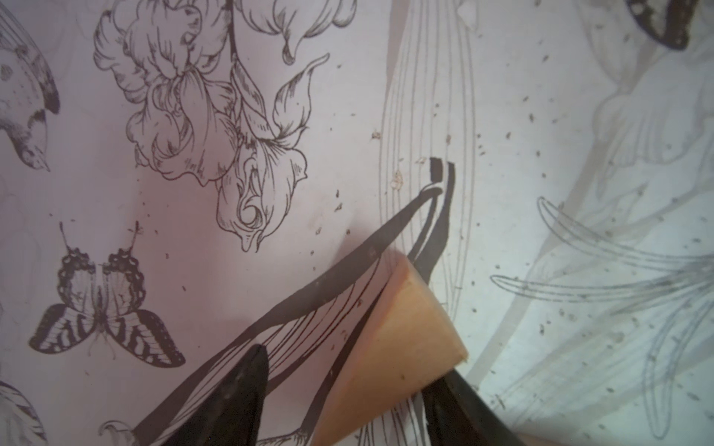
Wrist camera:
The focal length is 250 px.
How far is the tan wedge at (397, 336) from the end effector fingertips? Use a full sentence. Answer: The distance from the fingertips to the tan wedge at (397, 336) is 3.4 cm.
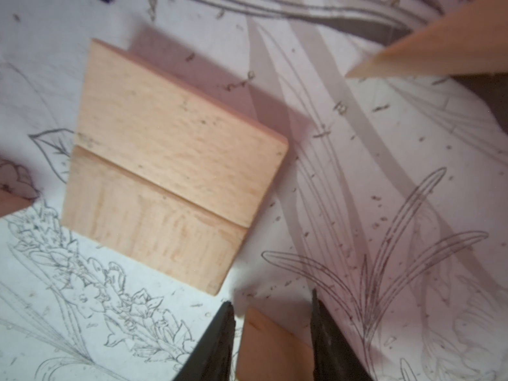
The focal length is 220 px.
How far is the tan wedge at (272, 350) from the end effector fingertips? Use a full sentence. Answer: The distance from the fingertips to the tan wedge at (272, 350) is 1.2 cm.
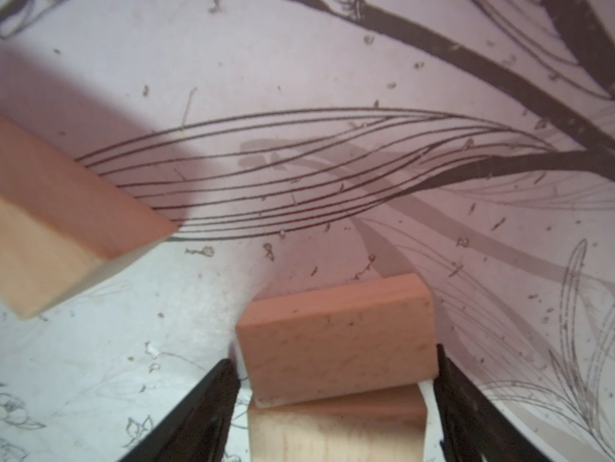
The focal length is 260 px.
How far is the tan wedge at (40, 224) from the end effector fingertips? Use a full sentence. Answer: The distance from the fingertips to the tan wedge at (40, 224) is 9.1 cm.
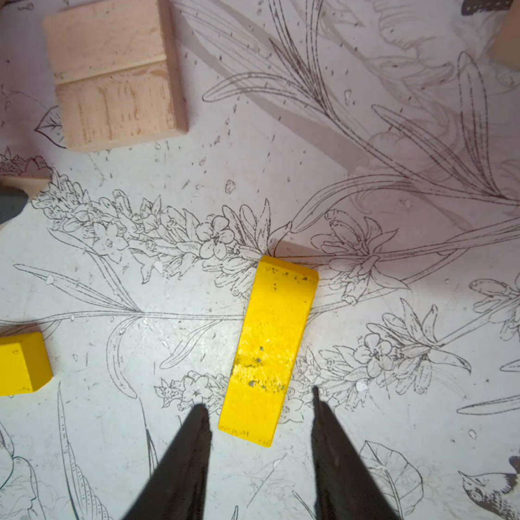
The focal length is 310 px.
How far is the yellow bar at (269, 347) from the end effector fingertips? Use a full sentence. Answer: The distance from the fingertips to the yellow bar at (269, 347) is 6.1 cm.
